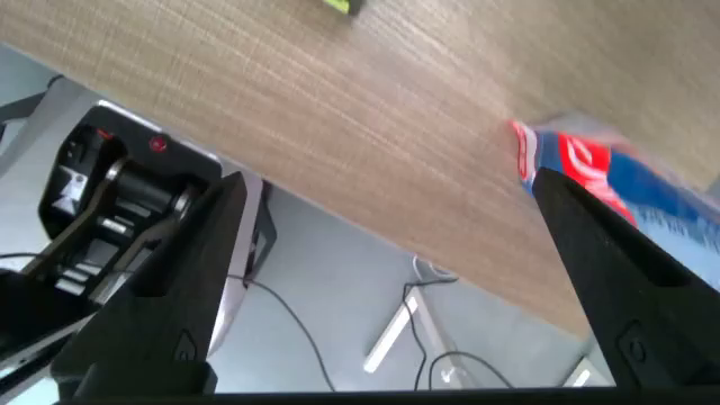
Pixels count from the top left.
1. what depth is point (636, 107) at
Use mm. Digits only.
270
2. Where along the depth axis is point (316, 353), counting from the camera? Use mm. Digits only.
1204
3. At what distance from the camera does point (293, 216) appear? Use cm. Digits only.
107.3
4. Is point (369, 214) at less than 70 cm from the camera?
yes
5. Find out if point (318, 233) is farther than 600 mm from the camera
yes
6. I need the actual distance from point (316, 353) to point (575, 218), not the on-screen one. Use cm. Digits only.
123.2
